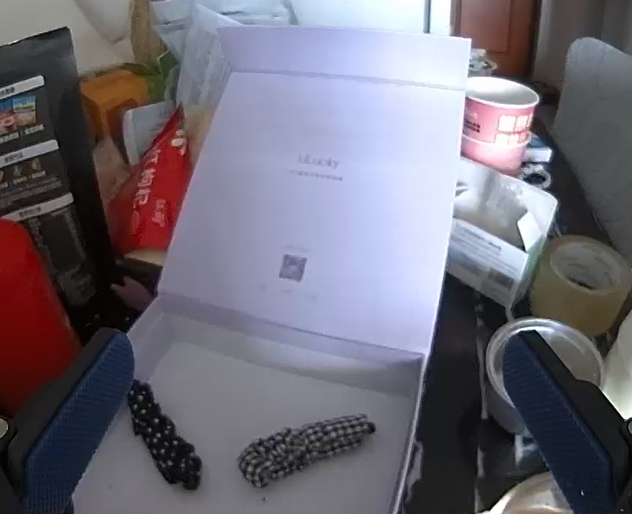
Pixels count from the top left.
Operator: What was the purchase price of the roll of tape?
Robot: The purchase price of the roll of tape cannot be determined from the photo.
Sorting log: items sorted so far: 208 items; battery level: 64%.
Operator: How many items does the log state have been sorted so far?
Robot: The log states that 208 items have been sorted so far.
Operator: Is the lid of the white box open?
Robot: Yes, the lid of the white box is open.
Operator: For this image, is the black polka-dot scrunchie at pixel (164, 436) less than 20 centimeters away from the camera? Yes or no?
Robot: No.
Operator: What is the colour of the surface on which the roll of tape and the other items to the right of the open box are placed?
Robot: The items to the right of the open box are placed on a dark, blackish surface.
